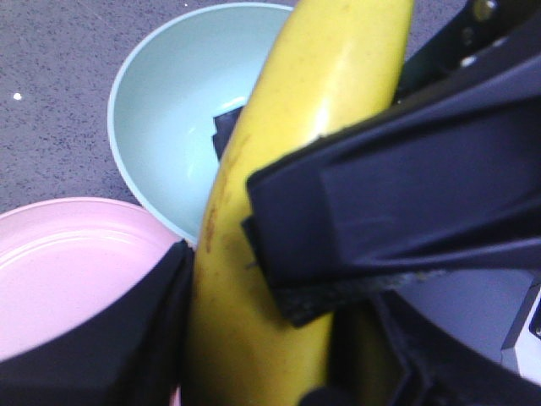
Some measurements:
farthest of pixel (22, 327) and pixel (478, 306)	pixel (478, 306)
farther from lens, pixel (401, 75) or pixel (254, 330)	pixel (401, 75)
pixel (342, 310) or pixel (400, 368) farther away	pixel (342, 310)
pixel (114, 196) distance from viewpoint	320 mm
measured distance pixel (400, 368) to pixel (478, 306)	293 mm
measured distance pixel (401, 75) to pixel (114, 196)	246 mm
